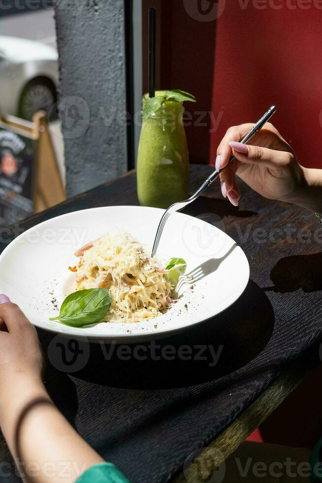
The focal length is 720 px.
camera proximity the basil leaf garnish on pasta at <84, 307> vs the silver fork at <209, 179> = basil leaf garnish on pasta
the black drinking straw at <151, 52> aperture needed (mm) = 7
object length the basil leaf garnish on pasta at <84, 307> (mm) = 59
